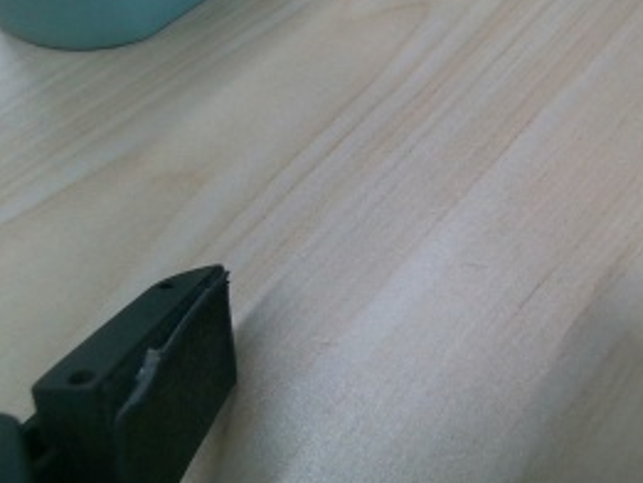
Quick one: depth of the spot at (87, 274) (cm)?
approximately 12.0 cm
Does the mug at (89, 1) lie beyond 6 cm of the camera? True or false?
true
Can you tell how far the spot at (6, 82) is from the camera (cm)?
approximately 15.3 cm
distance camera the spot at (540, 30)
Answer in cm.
approximately 14.3 cm
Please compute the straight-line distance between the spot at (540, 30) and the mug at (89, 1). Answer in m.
approximately 0.116 m
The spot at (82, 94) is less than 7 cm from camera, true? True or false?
false
